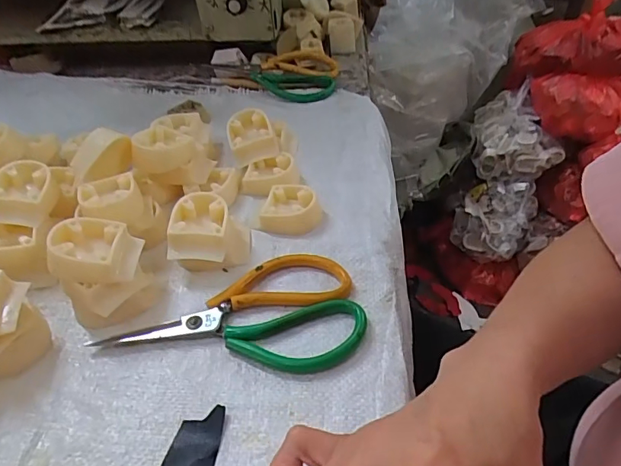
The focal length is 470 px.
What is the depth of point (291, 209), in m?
0.413
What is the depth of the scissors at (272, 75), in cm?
60.7
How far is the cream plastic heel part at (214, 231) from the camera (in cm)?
38.9
